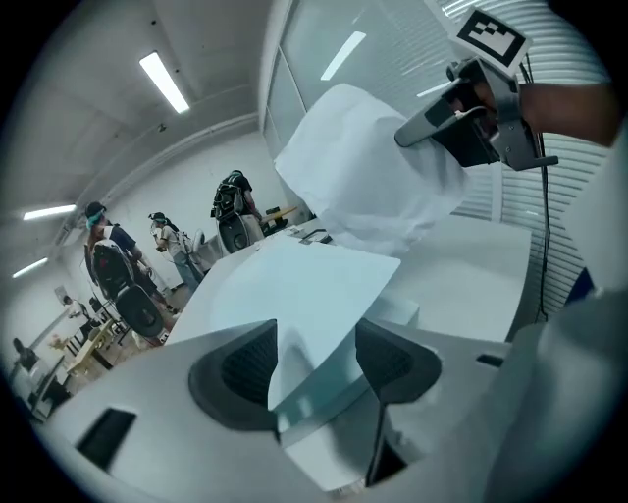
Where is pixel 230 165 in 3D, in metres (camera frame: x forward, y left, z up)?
(2.635, 1.819, 1.768)

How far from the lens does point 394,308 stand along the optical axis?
0.144 m

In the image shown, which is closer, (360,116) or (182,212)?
(360,116)

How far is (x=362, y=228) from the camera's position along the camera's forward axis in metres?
0.215

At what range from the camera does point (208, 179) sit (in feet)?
8.406

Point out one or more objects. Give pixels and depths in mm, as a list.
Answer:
- paper [363, 177]: 186 mm

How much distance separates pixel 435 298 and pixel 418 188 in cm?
16.7

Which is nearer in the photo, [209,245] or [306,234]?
[306,234]

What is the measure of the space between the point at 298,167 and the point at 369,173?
0.127 metres

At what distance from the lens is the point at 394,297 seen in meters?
0.159

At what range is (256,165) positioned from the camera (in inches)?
110.34

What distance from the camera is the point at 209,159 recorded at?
2.454 metres

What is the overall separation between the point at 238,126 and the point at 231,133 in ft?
1.184

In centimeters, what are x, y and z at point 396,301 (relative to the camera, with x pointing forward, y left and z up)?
(15.3, -9.3, -6.0)

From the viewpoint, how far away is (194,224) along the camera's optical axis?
2.685 meters

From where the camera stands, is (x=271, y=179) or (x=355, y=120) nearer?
(x=355, y=120)

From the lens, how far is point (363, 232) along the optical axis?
0.218 meters

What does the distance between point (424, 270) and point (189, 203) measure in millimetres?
3855
